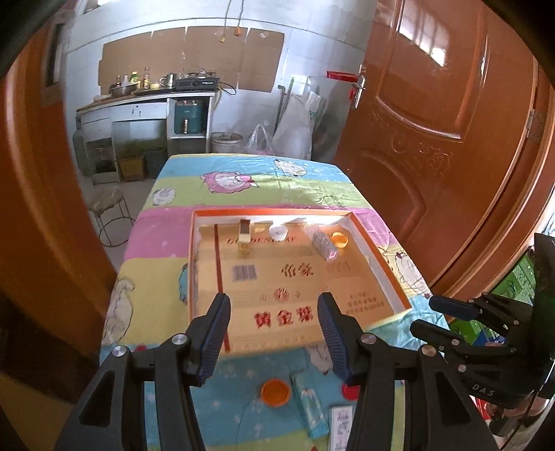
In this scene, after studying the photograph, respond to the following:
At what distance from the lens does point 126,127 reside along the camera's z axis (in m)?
1.308

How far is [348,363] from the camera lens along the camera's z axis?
6.8cm

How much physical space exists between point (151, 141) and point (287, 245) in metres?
1.828

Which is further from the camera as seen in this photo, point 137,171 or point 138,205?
point 137,171

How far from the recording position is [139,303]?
223mm

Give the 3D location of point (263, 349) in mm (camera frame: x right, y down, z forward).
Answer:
(-12, 107, 195)

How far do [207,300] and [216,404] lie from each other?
0.127m

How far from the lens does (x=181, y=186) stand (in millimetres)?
429

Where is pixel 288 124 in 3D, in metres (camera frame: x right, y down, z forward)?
(0.094, -0.850, 1.370)

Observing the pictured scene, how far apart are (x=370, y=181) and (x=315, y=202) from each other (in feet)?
1.713

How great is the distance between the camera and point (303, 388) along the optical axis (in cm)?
18.9

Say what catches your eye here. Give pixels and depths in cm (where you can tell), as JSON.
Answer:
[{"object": "teal tube", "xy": [310, 406], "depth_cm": 17.3}, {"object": "kitchen counter", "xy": [146, 101], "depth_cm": 107.6}, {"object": "shallow orange-rimmed cardboard tray", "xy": [379, 259], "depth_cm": 33.4}, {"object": "long clear tube", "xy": [324, 245]}, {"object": "white cap", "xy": [278, 230], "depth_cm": 35.4}, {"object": "gold box", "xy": [244, 238], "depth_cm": 31.1}]

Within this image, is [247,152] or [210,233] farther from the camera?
[247,152]

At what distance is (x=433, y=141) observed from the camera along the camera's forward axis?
0.496m

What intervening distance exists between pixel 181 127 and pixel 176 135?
0.074 metres

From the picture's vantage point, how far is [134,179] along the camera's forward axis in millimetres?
1489

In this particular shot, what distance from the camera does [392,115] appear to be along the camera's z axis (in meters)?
0.649

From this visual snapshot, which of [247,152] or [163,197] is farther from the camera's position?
[247,152]
